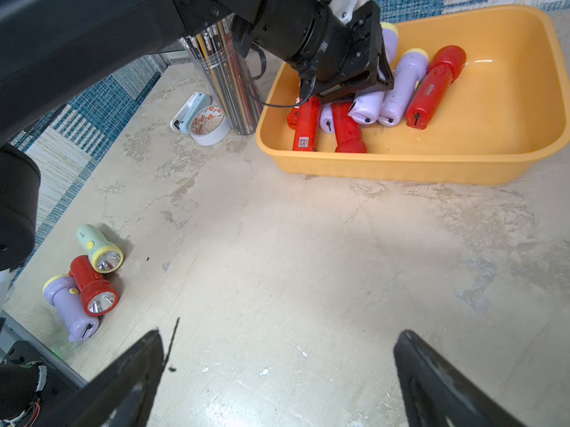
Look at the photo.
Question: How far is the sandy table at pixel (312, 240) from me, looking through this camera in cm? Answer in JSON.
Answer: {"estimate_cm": 34.3}

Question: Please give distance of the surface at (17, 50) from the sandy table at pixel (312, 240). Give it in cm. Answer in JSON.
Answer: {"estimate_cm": 31.4}

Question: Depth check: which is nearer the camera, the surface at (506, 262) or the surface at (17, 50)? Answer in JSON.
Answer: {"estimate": "surface at (17, 50)"}

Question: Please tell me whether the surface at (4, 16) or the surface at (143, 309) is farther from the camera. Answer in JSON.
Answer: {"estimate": "surface at (143, 309)"}

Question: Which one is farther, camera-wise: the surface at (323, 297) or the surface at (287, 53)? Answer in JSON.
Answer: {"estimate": "surface at (323, 297)"}

